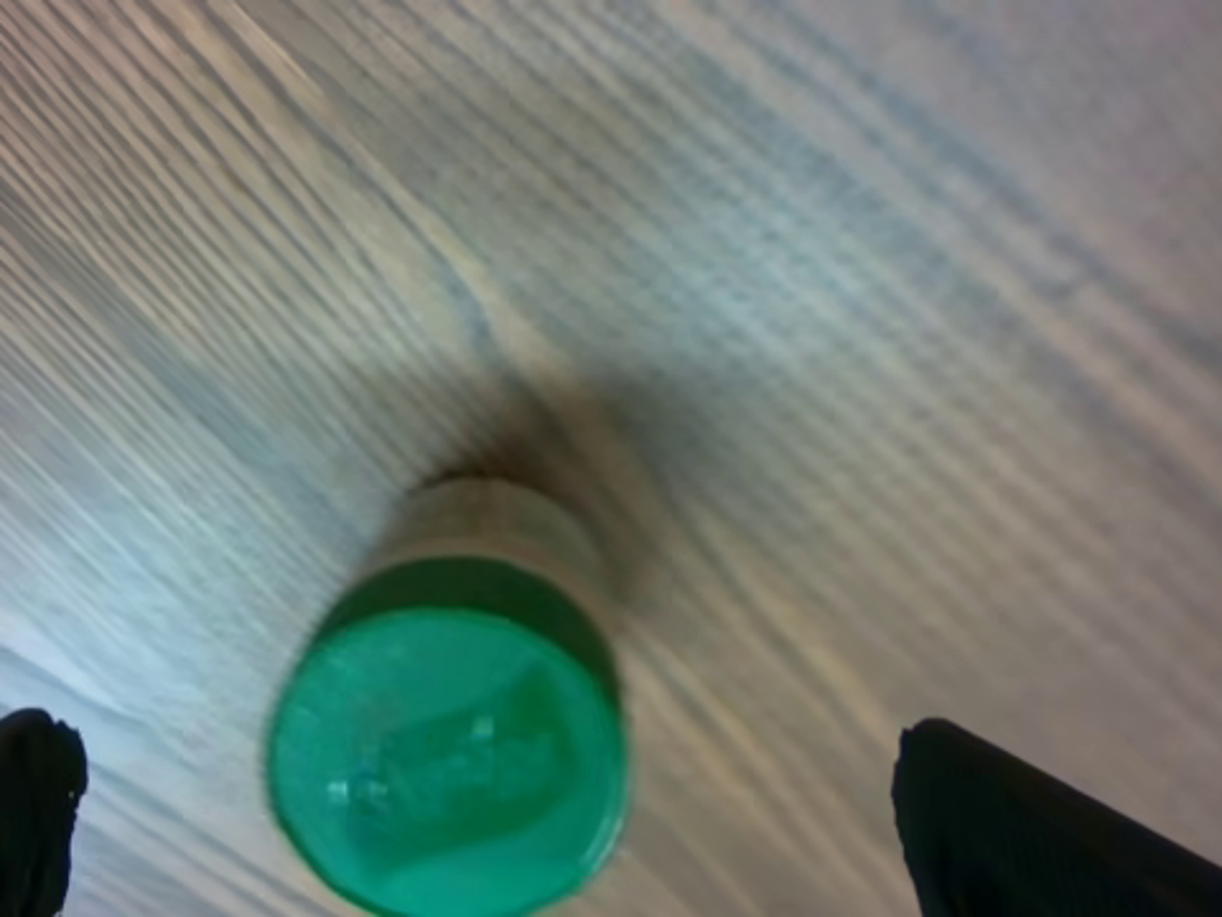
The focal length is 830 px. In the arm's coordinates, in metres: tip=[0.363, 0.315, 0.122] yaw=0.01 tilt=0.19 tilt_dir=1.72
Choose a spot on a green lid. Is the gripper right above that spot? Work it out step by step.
Green lid: pixel (449, 750)
Where the gripper would land: (508, 609)
Gap right in the picture ≈ -0.009 m
Gap up in the picture ≈ -0.022 m
Picture right, in the arm's axes = (cos(yaw), sin(yaw)) = (cos(0.01), sin(0.01)) = (1.000, 0.010)
Picture up, in the arm's axes = (-sin(yaw), cos(yaw)) = (-0.010, 1.000)
Move = gap right × picture right + gap up × picture up = -0.009 × (1.000, 0.010) + (-0.022) × (-0.010, 1.000) = (-0.009, -0.022) m
Target = tip + move = (0.363, 0.315) + (-0.009, -0.022) = (0.354, 0.293) m
Distance to move = √((-0.009)² + (-0.022)²) = 0.024 m
Lined up (within 0.02 m)? 0.024 ≥ 0.02, so no
